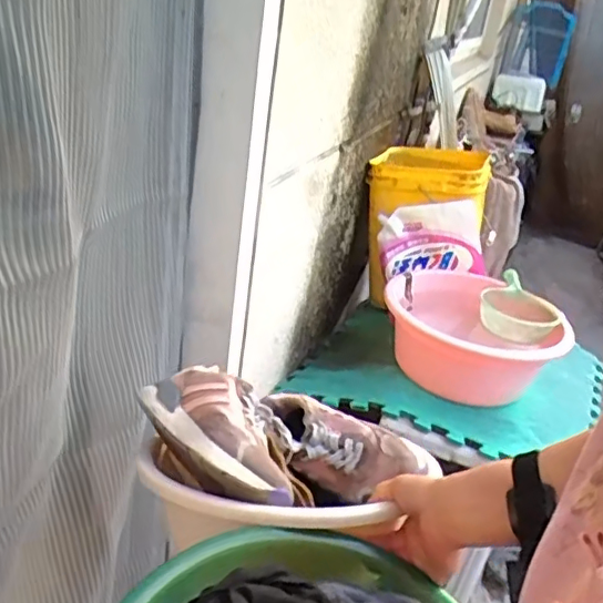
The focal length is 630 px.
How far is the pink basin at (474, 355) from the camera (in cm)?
124.2
